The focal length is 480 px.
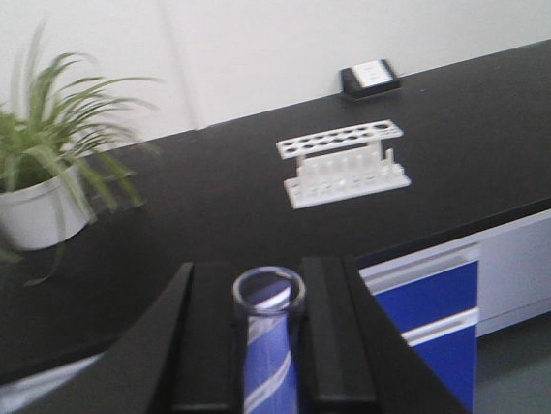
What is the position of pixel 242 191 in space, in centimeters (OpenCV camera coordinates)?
(-6.6, -3.1, 95.4)

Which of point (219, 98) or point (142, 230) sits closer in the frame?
point (142, 230)

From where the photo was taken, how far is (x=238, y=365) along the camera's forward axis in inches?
3.53

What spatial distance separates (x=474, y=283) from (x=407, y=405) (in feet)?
2.846

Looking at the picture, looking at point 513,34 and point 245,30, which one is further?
point 513,34

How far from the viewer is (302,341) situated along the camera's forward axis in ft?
0.321

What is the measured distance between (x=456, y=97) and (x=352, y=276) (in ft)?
4.044

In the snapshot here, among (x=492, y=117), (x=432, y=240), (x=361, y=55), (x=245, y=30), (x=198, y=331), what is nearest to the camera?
(x=198, y=331)

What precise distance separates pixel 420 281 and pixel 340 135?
294 millimetres

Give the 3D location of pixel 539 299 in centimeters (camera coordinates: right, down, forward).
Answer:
(79.4, 27.5, 149.0)

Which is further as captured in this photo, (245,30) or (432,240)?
(245,30)

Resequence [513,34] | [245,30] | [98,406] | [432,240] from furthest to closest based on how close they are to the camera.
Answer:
[513,34] → [245,30] → [432,240] → [98,406]

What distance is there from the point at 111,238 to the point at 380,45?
0.944 meters

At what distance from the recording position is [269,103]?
53.28 inches

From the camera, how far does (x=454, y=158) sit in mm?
940

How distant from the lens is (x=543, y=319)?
1.590 m

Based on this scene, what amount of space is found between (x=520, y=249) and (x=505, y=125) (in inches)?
17.91

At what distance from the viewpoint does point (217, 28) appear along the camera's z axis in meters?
1.212

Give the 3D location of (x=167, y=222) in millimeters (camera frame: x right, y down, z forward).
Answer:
(-203, 29, 895)

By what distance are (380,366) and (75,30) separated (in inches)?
48.32

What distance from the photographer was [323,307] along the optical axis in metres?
0.102

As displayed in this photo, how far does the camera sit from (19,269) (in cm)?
83.1

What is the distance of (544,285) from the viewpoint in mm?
1463
